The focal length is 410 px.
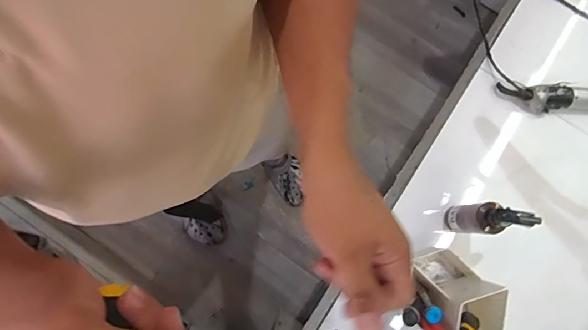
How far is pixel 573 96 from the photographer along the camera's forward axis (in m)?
0.570

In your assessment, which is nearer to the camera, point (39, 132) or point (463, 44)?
point (39, 132)

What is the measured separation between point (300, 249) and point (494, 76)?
864 millimetres

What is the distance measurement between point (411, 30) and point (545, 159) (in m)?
0.996

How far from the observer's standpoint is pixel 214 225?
129.9cm

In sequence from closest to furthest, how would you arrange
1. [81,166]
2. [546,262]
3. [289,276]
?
[81,166], [546,262], [289,276]

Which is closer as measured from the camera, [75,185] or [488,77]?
[75,185]

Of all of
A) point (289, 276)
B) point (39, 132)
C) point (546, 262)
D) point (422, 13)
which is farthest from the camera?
point (422, 13)

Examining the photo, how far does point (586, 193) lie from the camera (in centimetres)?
57.5

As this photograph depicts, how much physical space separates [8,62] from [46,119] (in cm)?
4.5

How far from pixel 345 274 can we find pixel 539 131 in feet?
1.496

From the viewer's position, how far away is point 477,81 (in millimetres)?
614

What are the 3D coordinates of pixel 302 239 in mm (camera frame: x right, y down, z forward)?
(31, 239, 1312)

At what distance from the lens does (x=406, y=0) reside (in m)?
1.493

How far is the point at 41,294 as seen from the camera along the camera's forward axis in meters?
0.236

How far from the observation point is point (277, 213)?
4.443 ft

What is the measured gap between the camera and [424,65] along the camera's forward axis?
1.419m

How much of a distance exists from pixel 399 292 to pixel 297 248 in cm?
102.3

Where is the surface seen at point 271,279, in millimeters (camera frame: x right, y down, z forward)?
(-67, 361, 1308)

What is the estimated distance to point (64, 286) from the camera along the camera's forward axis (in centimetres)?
24.4

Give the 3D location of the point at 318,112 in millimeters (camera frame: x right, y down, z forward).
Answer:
(20, -41, 311)

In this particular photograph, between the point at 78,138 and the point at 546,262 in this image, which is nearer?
the point at 78,138

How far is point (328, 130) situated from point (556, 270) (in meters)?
0.469
